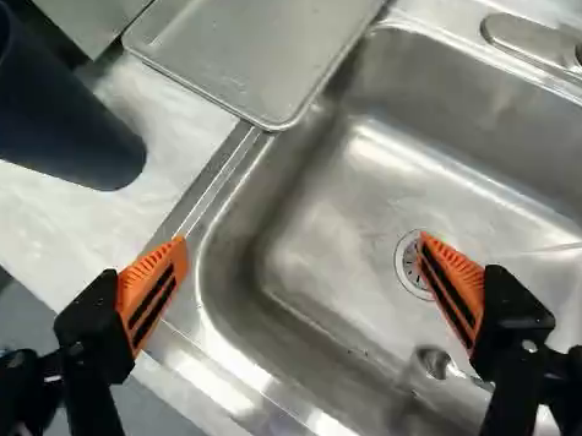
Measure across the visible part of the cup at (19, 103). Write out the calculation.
True span ≈ 8.1 cm
Edges: (0, 158), (41, 41)
Span in the image = √((41 − 0)² + (158 − 41)²) = 124 px
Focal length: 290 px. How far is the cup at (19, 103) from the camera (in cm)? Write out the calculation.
Depth = focal length × true span ÷ span in the image = 290 × 8.1 ÷ 124 = 18.9 cm
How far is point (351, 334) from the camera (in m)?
0.45
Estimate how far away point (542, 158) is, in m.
0.41
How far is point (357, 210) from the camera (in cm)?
50.4
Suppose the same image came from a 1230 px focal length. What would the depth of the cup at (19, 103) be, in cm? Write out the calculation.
Depth = focal length × true span ÷ span in the image = 1230 × 8.1 ÷ 124 = 80.3 cm
